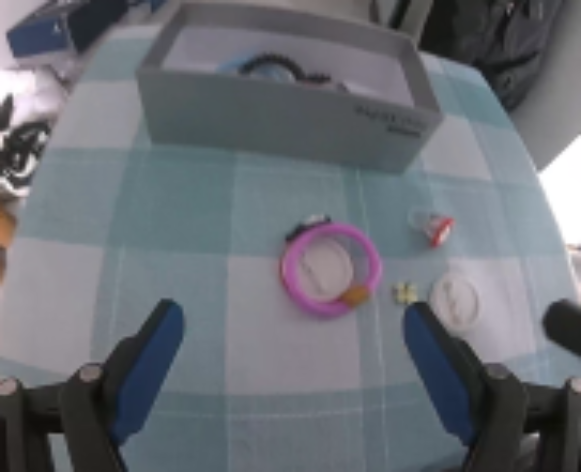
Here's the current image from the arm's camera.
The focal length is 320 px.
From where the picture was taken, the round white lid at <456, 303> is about 18.5 cm away.
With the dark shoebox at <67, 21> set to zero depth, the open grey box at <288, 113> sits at -36.2 cm.
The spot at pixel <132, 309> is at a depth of 15.3 cm.
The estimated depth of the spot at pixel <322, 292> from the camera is 17.4 cm.
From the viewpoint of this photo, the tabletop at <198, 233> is 17.8 cm away.
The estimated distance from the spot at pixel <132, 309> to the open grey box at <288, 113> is 13.7 cm.
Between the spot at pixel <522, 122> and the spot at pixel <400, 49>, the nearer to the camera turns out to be the spot at pixel <400, 49>.
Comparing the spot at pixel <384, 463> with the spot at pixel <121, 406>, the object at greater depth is the spot at pixel <384, 463>.
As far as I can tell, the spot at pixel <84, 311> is 14.5 cm from the camera.
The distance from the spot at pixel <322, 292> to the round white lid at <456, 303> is 9.0 cm.
